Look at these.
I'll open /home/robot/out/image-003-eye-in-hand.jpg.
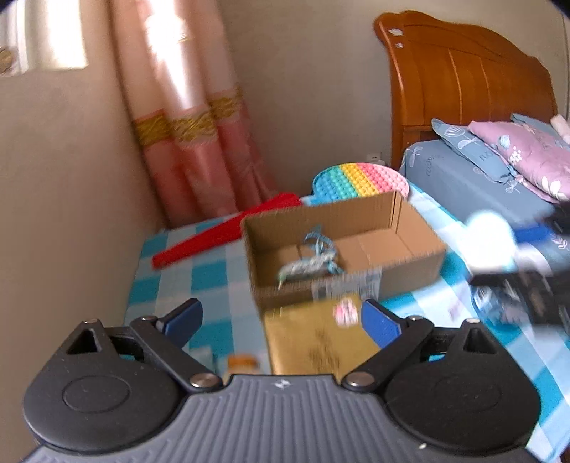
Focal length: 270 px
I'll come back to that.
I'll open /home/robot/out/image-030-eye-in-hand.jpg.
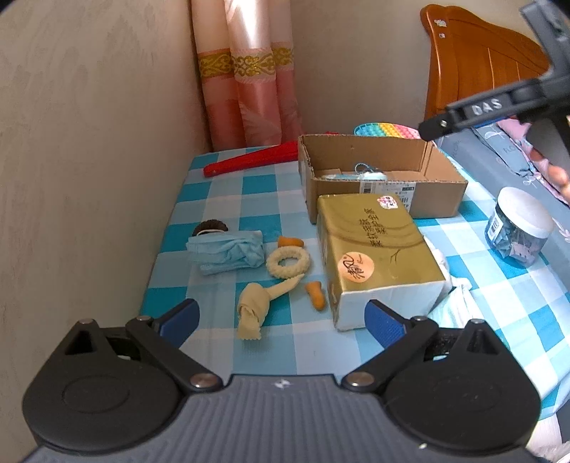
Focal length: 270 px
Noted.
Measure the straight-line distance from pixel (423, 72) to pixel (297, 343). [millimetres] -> Looks like 1377mm.
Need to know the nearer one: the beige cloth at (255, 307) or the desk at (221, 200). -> The beige cloth, by the look of it.
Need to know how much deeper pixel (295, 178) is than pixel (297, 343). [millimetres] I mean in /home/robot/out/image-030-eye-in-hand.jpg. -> Roughly 210mm.
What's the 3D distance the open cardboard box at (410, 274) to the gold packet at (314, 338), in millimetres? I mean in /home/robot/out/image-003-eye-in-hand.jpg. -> About 143mm apart.
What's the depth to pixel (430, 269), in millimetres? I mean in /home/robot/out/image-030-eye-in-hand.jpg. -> Estimated at 202mm.
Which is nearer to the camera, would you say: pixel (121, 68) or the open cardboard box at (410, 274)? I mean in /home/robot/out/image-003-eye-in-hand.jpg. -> the open cardboard box at (410, 274)
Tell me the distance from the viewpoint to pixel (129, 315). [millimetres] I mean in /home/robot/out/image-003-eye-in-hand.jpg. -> Approximately 335mm.
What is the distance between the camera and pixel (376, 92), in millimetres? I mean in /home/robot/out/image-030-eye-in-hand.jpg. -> I'd say 1073mm.
